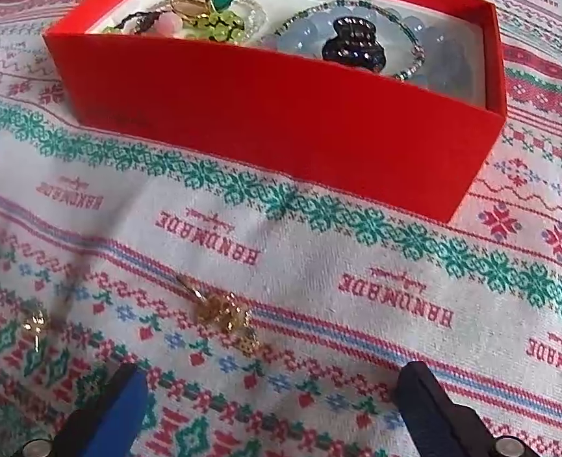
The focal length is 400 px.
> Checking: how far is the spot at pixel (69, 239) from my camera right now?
From the lens, the spot at pixel (69, 239) is about 14.3 centimeters away.
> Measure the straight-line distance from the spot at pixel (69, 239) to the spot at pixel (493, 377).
Straight-line distance, the spot at pixel (69, 239) to the spot at pixel (493, 377): 16.3 centimeters.
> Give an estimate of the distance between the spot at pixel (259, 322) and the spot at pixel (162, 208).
The estimated distance from the spot at pixel (162, 208) to the spot at pixel (259, 322) is 5.7 centimeters.
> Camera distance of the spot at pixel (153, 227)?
From the lens, the spot at pixel (153, 227) is about 14.2 centimeters away.
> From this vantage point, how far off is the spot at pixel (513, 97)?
The spot at pixel (513, 97) sits 18.1 centimeters from the camera.
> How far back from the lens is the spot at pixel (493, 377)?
The distance between the lens and the spot at pixel (493, 377) is 11.0 centimeters.
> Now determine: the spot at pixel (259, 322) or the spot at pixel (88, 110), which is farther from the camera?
From the camera's viewpoint, the farther of the spot at pixel (259, 322) and the spot at pixel (88, 110) is the spot at pixel (88, 110).
